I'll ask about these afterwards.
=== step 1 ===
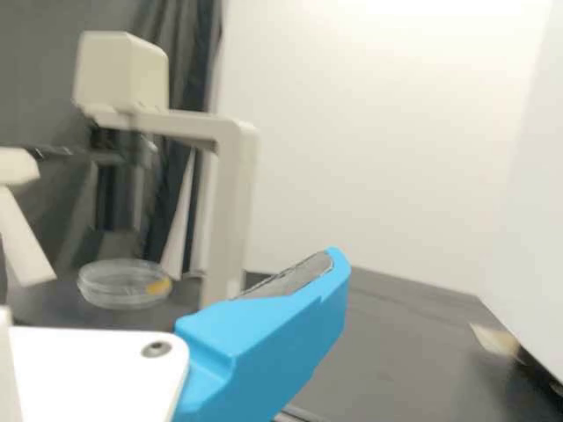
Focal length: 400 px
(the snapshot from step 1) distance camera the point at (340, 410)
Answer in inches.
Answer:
11.8 inches
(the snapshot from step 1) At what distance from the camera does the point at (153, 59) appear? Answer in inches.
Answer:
13.8 inches
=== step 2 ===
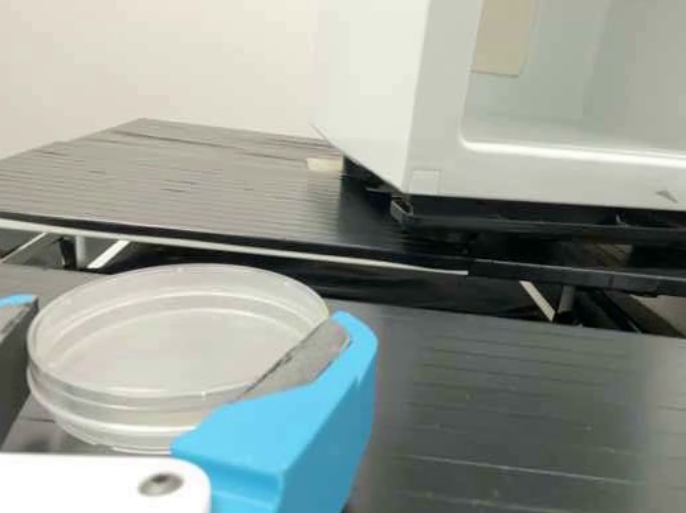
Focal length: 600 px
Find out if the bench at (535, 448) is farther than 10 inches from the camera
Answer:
no
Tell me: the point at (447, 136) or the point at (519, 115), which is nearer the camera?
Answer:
the point at (447, 136)
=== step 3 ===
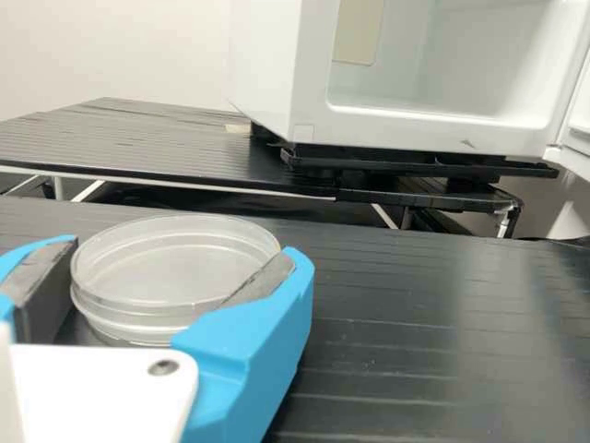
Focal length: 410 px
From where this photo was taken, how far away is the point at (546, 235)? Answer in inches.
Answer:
15.4 inches
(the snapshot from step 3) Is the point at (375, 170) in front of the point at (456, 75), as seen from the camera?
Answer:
yes
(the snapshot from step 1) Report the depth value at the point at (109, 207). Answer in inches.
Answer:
15.1 inches
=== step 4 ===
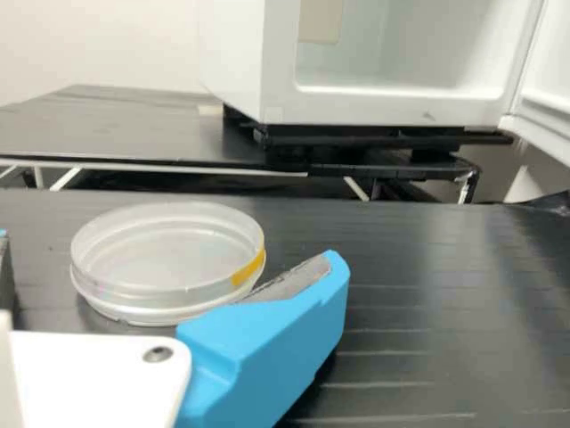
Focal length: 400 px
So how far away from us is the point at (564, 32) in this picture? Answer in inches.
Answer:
12.4 inches
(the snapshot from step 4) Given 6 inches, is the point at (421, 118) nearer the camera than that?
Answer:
no
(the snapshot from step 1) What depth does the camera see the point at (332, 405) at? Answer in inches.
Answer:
12.0 inches
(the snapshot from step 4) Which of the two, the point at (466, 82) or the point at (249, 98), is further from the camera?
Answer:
the point at (466, 82)
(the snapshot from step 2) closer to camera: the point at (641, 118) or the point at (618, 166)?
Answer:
the point at (618, 166)
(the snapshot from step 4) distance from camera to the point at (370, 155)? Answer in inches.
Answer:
14.7 inches
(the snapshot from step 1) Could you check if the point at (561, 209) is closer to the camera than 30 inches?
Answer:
yes
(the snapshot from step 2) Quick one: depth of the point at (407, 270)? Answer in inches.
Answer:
13.6 inches
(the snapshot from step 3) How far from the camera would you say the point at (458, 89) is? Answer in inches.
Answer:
17.8 inches
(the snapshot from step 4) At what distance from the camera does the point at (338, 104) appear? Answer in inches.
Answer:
13.1 inches
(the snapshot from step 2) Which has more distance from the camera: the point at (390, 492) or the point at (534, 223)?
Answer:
the point at (534, 223)
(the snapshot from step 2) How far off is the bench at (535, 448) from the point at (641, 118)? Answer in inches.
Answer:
14.6 inches
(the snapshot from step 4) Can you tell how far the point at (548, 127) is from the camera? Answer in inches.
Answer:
12.3 inches
